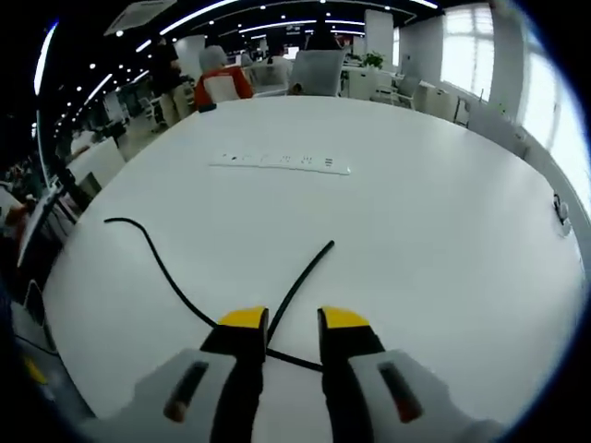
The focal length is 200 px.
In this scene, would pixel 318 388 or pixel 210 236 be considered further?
pixel 210 236

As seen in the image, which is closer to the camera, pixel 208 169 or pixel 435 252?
pixel 435 252

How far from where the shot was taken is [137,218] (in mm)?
302

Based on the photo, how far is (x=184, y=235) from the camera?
26.5 cm

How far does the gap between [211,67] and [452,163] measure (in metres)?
3.060

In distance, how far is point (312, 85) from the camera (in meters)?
1.044

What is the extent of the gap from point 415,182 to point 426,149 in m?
0.193

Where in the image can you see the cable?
[157, 257]

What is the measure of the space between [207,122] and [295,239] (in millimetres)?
661

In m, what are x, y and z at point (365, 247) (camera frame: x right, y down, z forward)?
(0.087, 0.031, 0.235)

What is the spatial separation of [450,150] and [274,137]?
1.681ft

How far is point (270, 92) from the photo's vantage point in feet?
3.885

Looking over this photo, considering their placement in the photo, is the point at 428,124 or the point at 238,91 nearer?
the point at 428,124

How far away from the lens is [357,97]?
2236mm

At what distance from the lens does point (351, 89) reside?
7.078 ft

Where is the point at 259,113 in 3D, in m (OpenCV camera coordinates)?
(-0.137, -0.405, 0.621)

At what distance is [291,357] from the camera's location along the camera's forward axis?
156 mm

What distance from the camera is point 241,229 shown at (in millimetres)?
266
